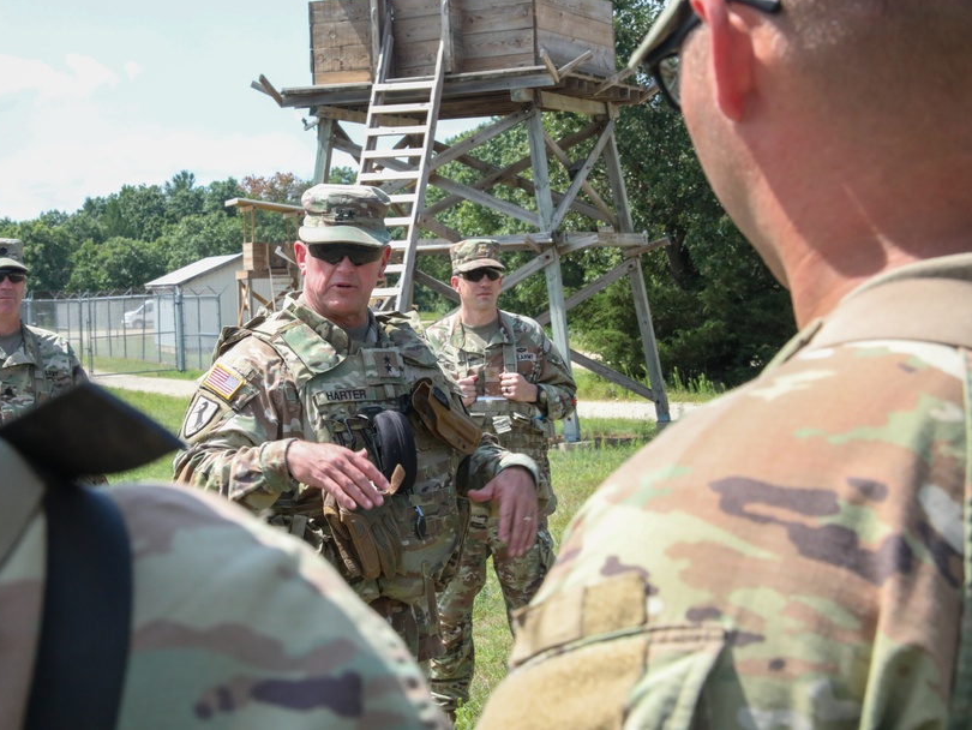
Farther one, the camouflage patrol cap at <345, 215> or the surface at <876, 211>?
the camouflage patrol cap at <345, 215>
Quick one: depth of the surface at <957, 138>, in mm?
2198 millimetres
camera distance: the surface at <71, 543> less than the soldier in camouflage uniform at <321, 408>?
yes
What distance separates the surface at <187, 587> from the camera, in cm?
193.1 centimetres
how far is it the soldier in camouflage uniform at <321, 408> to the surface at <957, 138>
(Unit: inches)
74.1 inches
